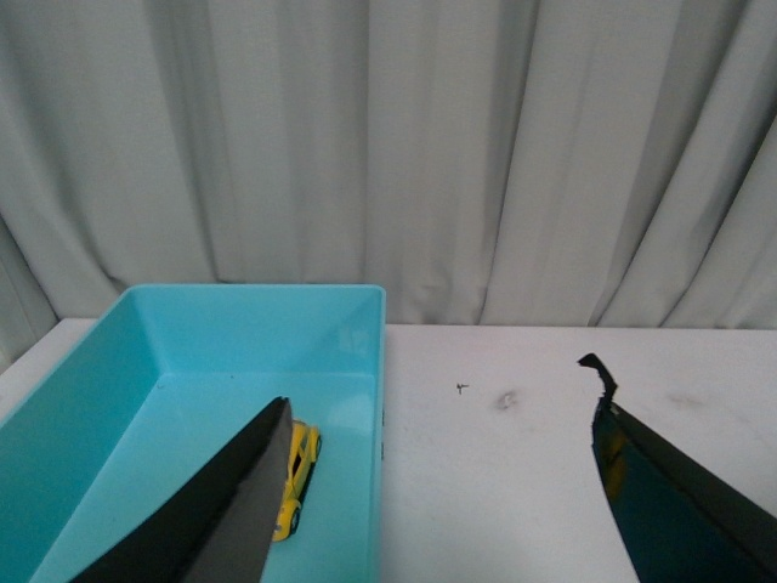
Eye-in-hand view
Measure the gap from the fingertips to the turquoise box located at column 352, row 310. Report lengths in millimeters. 360
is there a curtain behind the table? yes, a grey one
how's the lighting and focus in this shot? the light is soft and even, and the scene is mostly clear with the nearest parts a bit blurry.
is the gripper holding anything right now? no, it looks empty
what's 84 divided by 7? it's 12
